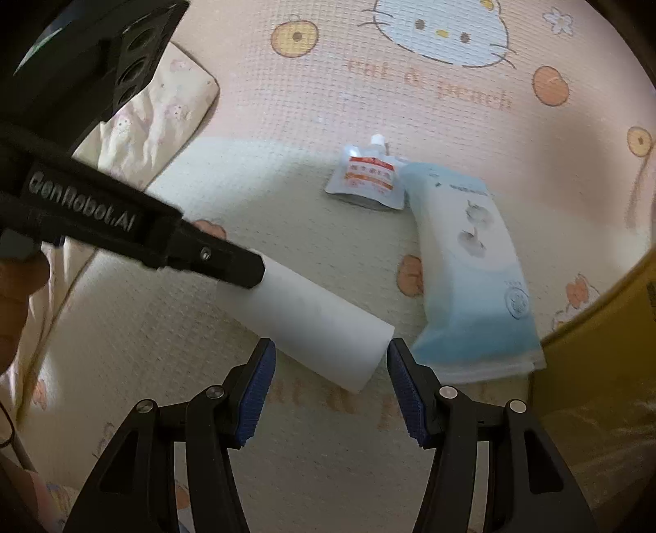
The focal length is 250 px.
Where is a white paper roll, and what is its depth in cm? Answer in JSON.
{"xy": [320, 311], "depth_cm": 12.9}
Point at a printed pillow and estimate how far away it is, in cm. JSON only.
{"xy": [156, 118], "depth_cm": 25.0}
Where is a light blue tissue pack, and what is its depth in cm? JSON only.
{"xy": [471, 262], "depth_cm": 13.5}
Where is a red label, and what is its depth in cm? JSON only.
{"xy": [365, 180], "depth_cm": 22.3}
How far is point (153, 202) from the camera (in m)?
0.089
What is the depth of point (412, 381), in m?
0.084
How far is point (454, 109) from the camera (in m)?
0.237
